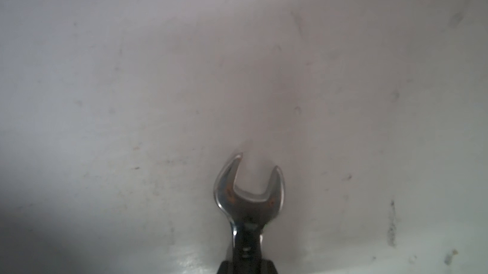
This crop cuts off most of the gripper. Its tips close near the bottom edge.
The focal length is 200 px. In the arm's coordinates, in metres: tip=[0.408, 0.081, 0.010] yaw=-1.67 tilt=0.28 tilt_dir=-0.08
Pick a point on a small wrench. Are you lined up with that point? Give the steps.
Small wrench: pixel (250, 210)
Going straight down, the gripper lands at: (246, 270)
Gap right in the image ≈ 0.002 m
Gap up in the image ≈ 0.030 m
Image right, in the arm's axes = (cos(yaw), sin(yaw)) = (cos(-1.67), sin(-1.67)) = (-0.099, -0.995)
Image up, in the arm's axes = (-sin(yaw), cos(yaw)) = (0.995, -0.099)
Move = gap right * image right + gap up * image up = 0.002 * (-0.099, -0.995) + 0.030 * (0.995, -0.099) = (0.030, -0.005) m
Goal = tip + move = (0.408, 0.081) + (0.030, -0.005) = (0.438, 0.076) m
Length of the move = sqrt(0.030^2 + (-0.005)^2) = 0.030 m
Lined up (within 0.02 m)? 0.030 >= 0.02, so no
